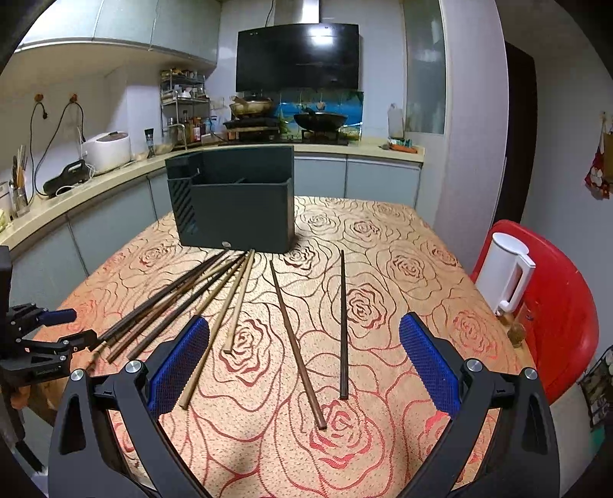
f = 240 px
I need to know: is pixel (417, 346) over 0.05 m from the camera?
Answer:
yep
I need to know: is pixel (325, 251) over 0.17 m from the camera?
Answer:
yep
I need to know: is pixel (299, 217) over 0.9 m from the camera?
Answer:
nope
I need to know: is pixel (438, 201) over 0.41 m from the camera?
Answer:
yep
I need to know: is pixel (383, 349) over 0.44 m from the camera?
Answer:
nope
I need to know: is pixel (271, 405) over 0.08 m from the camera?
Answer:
yep
